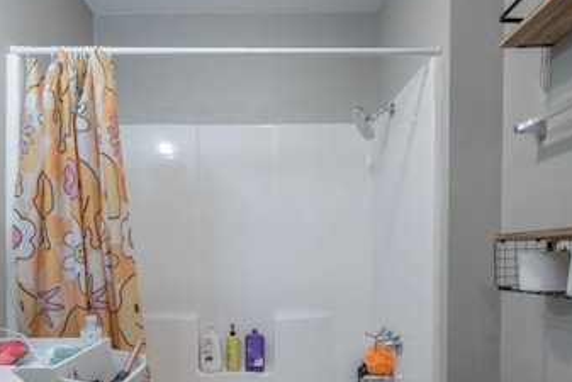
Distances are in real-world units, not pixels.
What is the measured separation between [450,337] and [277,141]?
1.34 metres

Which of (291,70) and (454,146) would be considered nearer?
(454,146)

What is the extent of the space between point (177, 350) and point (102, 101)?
1.24 metres

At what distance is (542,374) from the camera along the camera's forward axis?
1218mm

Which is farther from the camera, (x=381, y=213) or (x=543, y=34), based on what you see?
(x=381, y=213)

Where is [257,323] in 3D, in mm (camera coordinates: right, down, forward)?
(-156, 705, 2254)

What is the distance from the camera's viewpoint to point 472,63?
156 centimetres

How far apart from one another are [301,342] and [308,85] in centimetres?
135

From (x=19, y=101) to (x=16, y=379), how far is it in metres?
1.09

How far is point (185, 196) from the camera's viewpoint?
2.32m

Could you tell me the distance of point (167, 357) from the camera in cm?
212

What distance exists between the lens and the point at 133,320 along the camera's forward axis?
1523 mm

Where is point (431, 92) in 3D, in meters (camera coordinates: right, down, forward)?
(0.50, -0.32, 1.62)

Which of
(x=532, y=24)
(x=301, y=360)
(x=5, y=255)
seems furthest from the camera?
(x=301, y=360)

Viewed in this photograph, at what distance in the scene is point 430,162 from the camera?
5.24 ft

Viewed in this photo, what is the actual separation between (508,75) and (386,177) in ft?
2.33

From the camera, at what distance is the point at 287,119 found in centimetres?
245

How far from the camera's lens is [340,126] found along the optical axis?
241 centimetres

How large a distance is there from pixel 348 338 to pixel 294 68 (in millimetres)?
1446

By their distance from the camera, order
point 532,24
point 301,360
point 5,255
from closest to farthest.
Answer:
point 532,24
point 5,255
point 301,360

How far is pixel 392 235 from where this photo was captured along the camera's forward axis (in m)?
1.97

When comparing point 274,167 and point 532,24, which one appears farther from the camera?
point 274,167

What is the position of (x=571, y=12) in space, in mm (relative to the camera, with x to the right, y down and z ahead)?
(673, -409, 1162)
